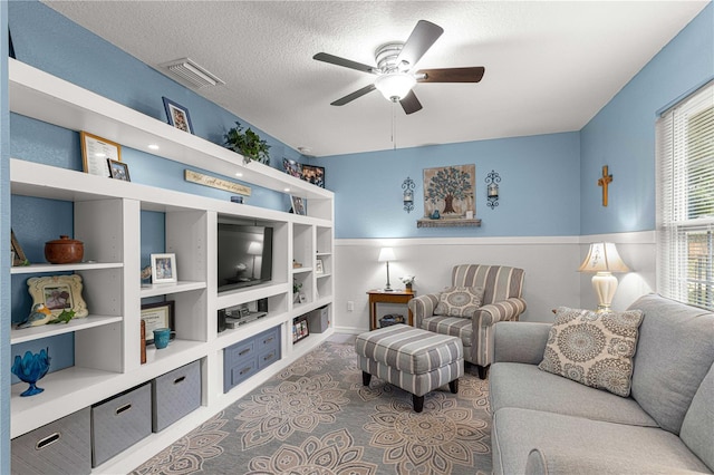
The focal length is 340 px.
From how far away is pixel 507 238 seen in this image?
4.18 metres

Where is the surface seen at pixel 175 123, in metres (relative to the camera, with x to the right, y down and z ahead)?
(-1.34, -0.85, 2.55)

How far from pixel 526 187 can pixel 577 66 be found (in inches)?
71.4

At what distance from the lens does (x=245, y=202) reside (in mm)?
3623

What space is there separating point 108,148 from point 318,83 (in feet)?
5.04

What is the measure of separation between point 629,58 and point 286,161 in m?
3.38

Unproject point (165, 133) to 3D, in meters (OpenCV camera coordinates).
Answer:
(-1.25, -0.68, 2.24)

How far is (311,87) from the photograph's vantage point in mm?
2816

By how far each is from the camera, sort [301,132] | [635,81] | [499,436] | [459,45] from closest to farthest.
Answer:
[499,436] → [459,45] → [635,81] → [301,132]

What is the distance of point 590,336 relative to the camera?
1834 mm

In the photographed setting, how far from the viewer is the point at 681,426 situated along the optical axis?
1.33 m

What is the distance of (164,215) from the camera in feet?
8.66

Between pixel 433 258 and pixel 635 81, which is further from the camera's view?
pixel 433 258

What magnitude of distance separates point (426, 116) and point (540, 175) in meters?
1.68

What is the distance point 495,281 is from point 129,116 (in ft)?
11.7

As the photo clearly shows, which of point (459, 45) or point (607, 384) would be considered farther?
point (459, 45)

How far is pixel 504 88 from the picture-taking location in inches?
112

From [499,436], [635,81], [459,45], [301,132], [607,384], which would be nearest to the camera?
[499,436]

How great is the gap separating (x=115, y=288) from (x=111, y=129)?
95 centimetres

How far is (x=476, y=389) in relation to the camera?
288cm

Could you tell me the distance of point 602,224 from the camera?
129 inches

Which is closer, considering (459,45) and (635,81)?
(459,45)

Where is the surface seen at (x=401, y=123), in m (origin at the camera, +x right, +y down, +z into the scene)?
(0.47, -1.21, 3.64)
